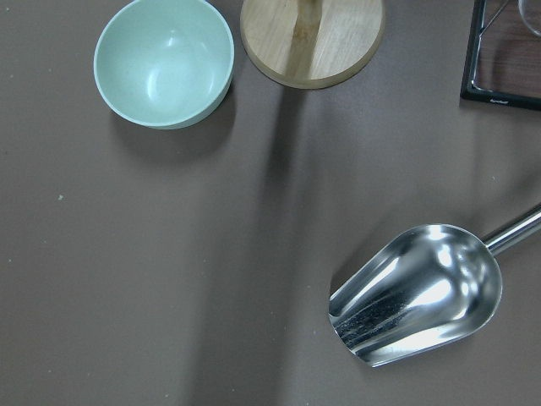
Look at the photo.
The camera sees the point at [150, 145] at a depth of 41.1 cm.
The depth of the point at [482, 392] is 34.6 cm.
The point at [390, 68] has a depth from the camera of 39.7 cm.
